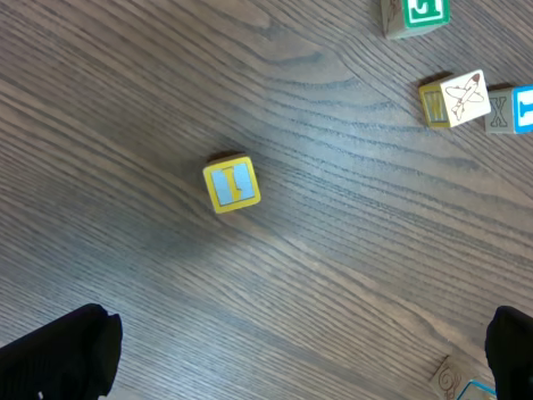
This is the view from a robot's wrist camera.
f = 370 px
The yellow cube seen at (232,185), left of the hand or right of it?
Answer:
left
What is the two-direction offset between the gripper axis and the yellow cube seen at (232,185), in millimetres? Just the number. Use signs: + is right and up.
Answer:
[-35, -21]
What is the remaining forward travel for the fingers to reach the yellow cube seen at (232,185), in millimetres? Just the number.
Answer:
135
